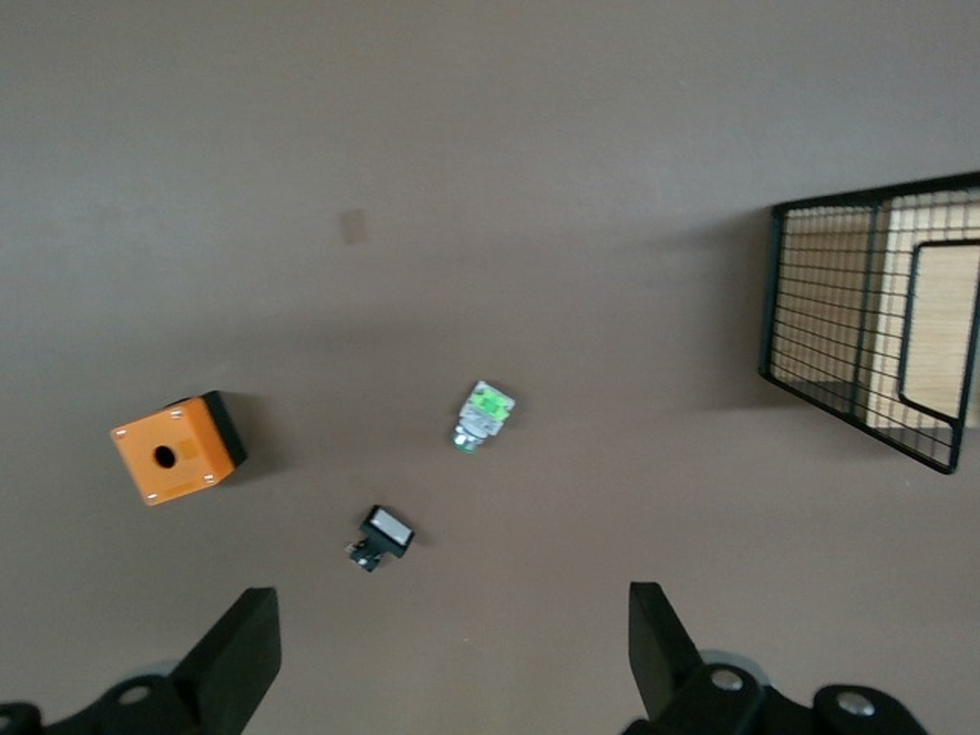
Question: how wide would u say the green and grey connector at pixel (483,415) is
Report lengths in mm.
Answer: approximately 39 millimeters

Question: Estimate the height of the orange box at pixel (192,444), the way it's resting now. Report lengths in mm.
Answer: approximately 63 millimeters

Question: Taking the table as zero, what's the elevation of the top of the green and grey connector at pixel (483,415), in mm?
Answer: approximately 27 millimeters

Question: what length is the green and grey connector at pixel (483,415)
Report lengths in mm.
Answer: approximately 67 millimeters

